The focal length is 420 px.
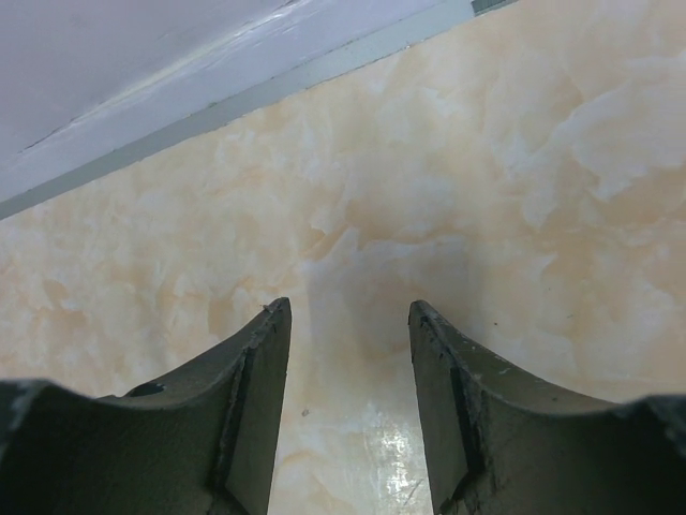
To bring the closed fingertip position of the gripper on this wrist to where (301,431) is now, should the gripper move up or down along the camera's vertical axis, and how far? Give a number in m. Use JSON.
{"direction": "down", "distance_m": 0.053}

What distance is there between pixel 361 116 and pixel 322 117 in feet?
0.061

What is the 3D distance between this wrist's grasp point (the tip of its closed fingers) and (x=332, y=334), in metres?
0.023

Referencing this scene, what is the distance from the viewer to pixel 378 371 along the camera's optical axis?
0.158 meters

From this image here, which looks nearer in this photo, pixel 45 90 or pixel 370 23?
pixel 370 23

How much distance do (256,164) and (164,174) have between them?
61 millimetres

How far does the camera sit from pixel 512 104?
140mm

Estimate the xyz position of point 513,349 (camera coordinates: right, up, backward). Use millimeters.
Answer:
(54, -30, -137)

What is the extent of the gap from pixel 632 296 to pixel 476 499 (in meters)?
0.084

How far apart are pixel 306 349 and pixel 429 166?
87 millimetres

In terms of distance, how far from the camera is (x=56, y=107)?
232 mm

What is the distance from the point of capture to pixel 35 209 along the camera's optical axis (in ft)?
0.896

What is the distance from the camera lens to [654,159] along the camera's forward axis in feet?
0.399

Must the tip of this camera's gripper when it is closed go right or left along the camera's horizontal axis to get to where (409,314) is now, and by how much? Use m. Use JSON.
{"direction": "right", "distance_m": 0.021}

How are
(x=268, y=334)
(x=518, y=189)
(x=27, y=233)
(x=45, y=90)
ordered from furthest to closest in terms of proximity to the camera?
(x=27, y=233), (x=45, y=90), (x=518, y=189), (x=268, y=334)

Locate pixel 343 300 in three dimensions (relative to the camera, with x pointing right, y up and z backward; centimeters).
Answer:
(-0.2, -1.7, -16.6)

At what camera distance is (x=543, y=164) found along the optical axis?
135mm

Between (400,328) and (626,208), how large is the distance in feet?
0.269

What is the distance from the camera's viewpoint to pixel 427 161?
0.502ft

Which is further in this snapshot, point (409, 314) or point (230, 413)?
point (409, 314)

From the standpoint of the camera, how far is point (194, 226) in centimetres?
20.6

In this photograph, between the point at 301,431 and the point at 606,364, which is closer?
the point at 606,364

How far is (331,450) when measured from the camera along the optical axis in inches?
6.52

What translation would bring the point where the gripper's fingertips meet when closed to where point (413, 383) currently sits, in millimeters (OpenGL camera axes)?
(23, -26, -3)

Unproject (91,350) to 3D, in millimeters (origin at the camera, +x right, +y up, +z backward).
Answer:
(-148, -53, -239)

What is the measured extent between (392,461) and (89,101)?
0.241m

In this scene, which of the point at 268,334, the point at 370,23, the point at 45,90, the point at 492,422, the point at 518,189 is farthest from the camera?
the point at 45,90
